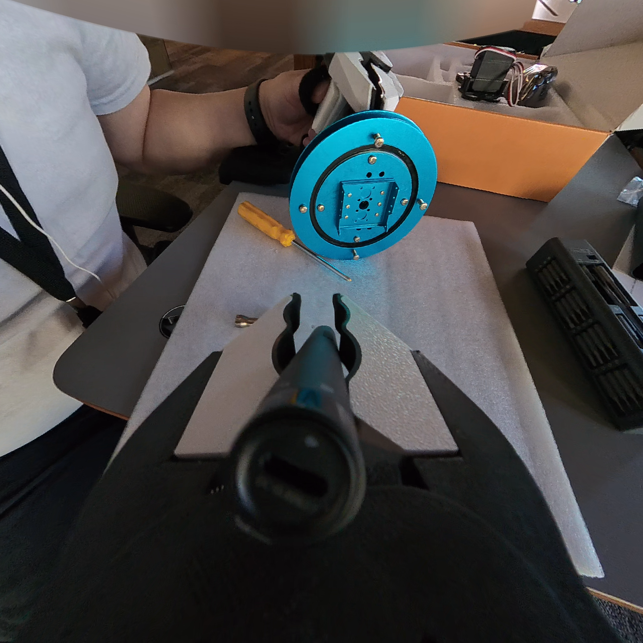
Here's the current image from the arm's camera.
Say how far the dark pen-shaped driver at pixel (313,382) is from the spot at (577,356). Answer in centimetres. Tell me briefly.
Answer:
Around 27 cm, point to point.
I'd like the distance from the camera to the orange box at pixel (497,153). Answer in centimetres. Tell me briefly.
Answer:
I'd estimate 33 cm.
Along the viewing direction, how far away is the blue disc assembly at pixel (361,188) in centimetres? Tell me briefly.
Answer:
21 cm from the camera.
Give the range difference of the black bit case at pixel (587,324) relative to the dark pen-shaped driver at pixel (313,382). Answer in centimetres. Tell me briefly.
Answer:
The black bit case at pixel (587,324) is farther by 15 cm.
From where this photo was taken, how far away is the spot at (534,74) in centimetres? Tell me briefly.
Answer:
Approximately 38 cm.
